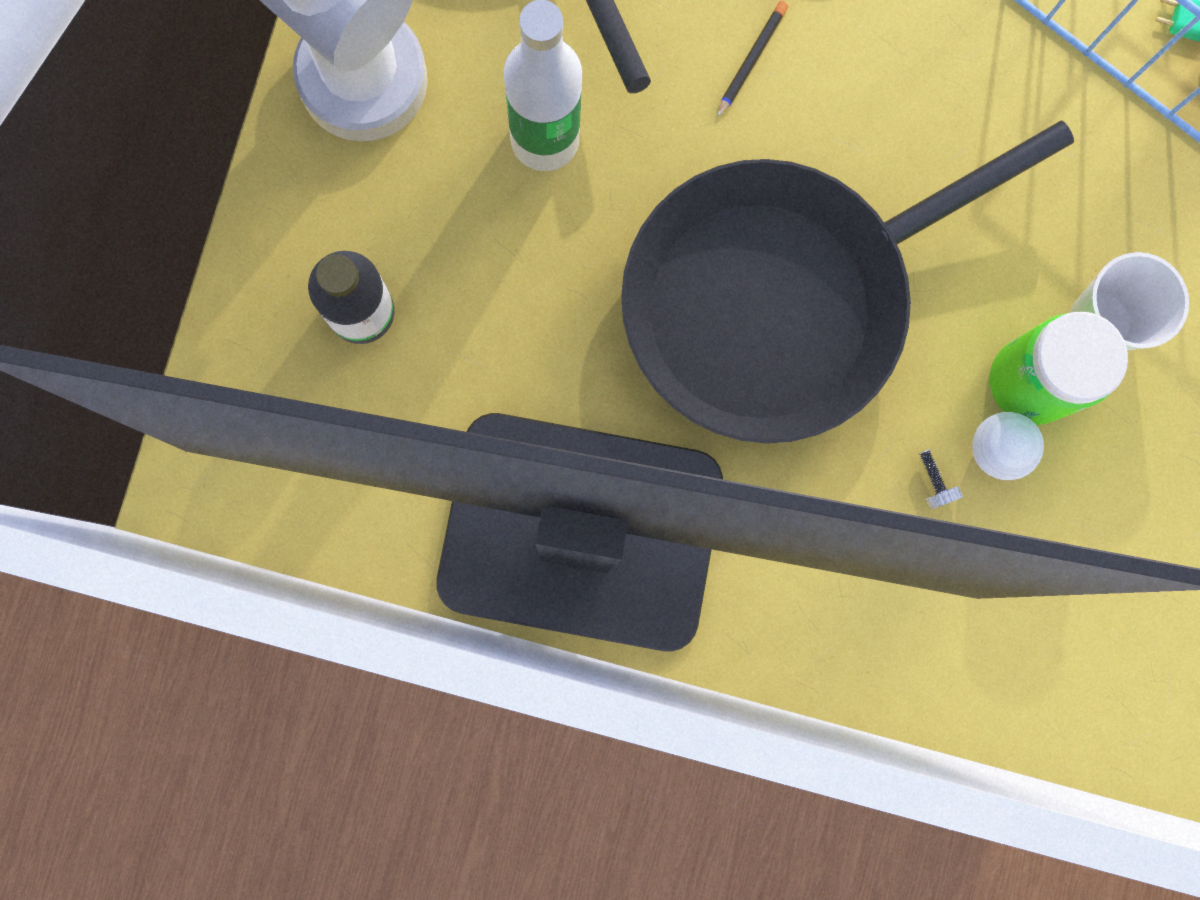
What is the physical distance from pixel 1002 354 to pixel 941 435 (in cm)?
8.4

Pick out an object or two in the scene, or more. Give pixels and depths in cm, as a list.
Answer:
- bolt [938,483]: 111.4 cm
- bottle [543,90]: 99.9 cm

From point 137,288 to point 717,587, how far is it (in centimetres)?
86.0

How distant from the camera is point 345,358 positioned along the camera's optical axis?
1.131 metres

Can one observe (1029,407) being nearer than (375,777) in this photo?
Yes

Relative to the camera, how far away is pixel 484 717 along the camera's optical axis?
1.846 meters

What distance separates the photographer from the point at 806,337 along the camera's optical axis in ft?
3.743

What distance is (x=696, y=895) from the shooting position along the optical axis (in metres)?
1.826

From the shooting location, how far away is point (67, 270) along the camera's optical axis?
138.7cm

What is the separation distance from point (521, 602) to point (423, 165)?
385mm

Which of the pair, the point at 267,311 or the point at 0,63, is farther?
the point at 267,311

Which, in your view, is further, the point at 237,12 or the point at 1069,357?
the point at 237,12

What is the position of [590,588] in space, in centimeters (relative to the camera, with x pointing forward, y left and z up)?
(110.3, 0.8, -11.4)

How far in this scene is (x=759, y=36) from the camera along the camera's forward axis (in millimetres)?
1170

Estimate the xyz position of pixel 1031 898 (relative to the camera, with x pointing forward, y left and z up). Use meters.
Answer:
(1.838, -0.594, -0.617)

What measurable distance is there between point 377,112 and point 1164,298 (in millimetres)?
671

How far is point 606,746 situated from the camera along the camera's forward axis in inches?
72.70

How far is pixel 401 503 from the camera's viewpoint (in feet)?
3.666
